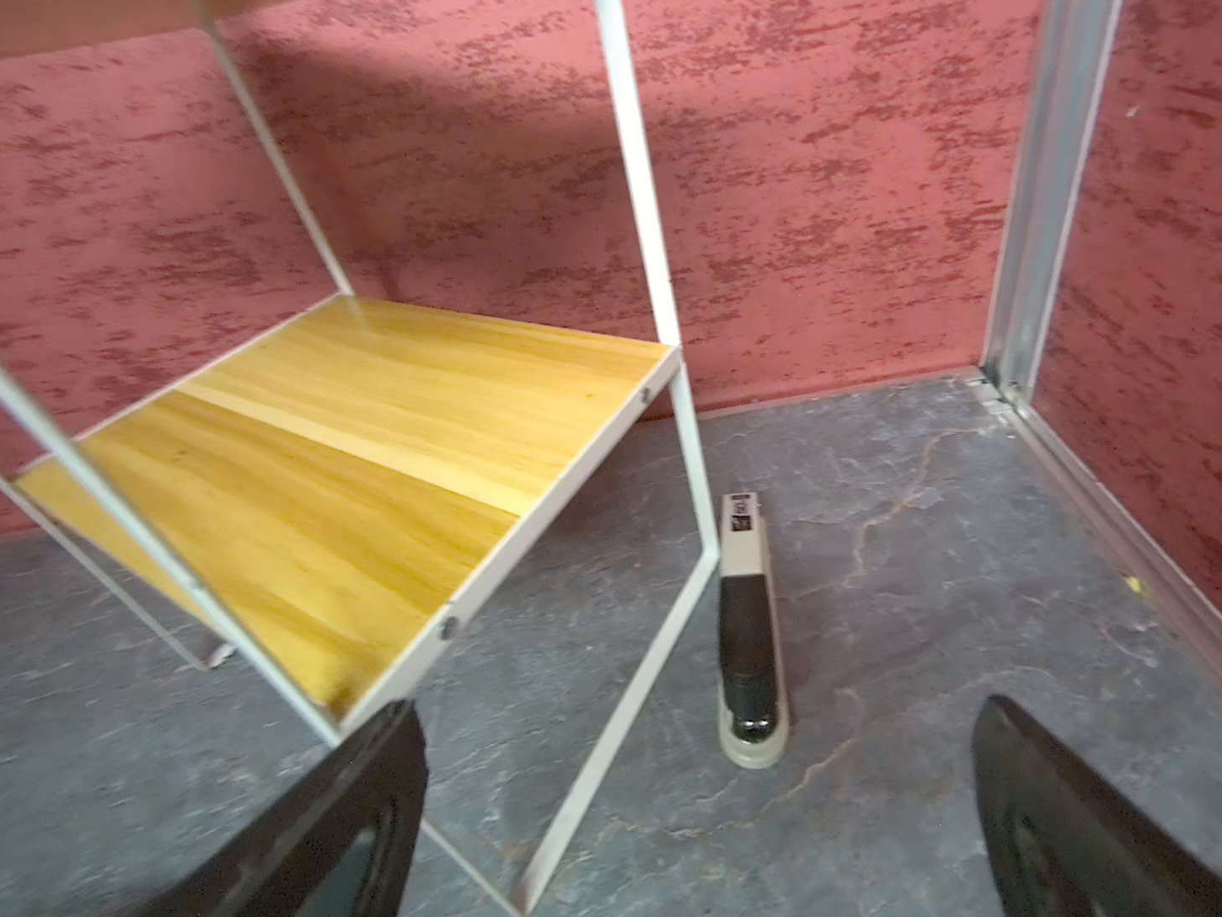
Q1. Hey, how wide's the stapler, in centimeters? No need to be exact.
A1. 3 centimeters.

